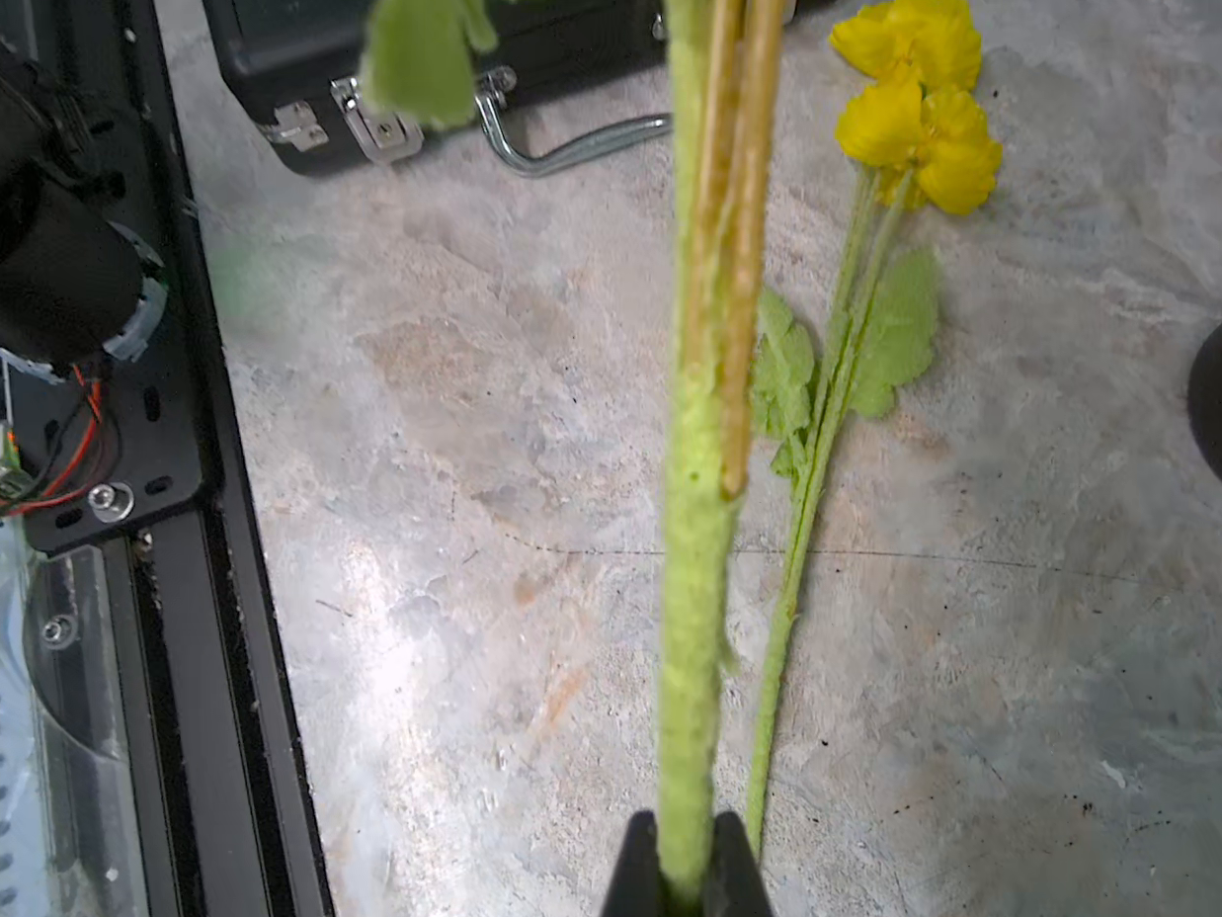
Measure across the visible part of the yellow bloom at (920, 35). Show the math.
Real size ≈ 6.6 cm
Edge pixels: (845, 21), (980, 47)
Apparent size = √((980 - 845)² + (47 - 21)²) = 137 px
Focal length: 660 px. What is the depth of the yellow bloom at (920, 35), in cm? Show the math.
Depth = focal length × real size / apparent size = 660 × 6.6 / 137 = 31.8 cm
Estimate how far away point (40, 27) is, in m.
0.339
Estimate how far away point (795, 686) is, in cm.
26.3
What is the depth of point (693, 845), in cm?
7.9
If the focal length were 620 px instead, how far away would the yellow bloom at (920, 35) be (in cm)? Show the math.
Depth = focal length × real size / apparent size = 620 × 6.6 / 137 = 29.9 cm
